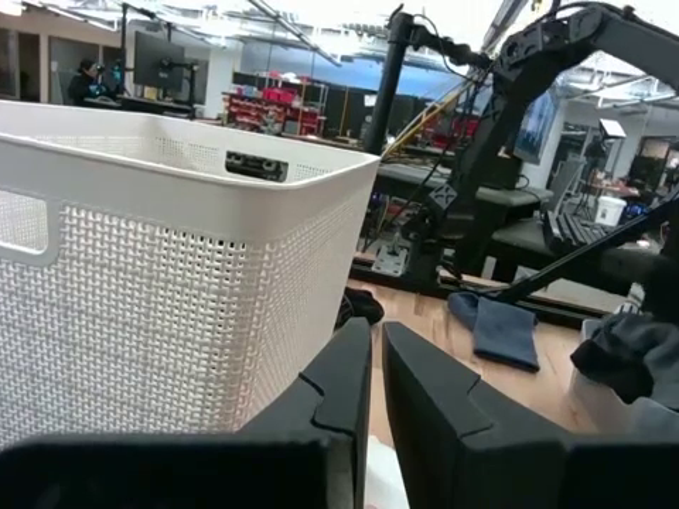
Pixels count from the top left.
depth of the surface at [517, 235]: 0.913 metres.
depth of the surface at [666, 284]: 0.431 metres.
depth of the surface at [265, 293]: 0.203 metres.
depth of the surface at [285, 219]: 0.196 metres.
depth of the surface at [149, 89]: 3.220 metres.
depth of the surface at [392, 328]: 0.101 metres.
